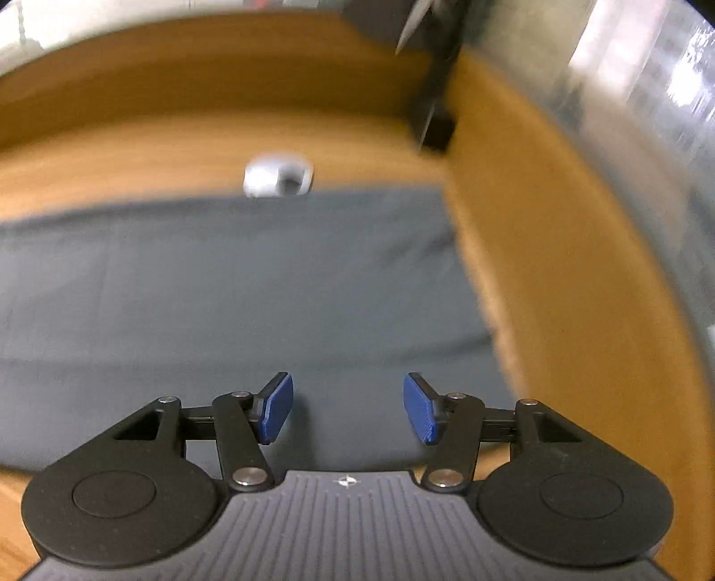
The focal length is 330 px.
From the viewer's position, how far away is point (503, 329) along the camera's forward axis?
0.221 meters

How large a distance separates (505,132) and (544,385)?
0.643ft

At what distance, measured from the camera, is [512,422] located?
8.5cm

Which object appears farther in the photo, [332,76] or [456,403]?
[332,76]

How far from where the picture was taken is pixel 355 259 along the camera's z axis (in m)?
0.224

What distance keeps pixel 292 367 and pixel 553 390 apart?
0.156 meters

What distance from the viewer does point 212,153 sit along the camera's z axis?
26.5 centimetres

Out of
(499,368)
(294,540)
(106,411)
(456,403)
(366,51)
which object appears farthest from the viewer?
(366,51)

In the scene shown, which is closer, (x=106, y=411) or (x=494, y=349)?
(x=106, y=411)

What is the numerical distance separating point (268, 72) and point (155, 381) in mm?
329

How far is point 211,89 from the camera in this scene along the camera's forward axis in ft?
0.941

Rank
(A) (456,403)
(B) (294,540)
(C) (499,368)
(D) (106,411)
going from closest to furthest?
(B) (294,540) → (A) (456,403) → (D) (106,411) → (C) (499,368)

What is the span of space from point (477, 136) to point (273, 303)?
0.762ft

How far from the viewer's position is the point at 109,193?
0.697 feet

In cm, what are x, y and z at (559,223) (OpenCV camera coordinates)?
(12.4, -5.3, 17.6)

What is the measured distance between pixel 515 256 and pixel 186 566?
242 millimetres

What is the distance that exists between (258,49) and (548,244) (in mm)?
339

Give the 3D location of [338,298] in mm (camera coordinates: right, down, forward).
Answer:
(-14, -7, 206)

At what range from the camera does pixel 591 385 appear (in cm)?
14.7

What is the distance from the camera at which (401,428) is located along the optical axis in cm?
16.9

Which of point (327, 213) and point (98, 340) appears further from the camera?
point (327, 213)

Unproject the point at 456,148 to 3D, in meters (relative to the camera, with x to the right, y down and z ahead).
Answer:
(0.096, -0.162, 0.298)

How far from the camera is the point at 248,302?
19.1cm
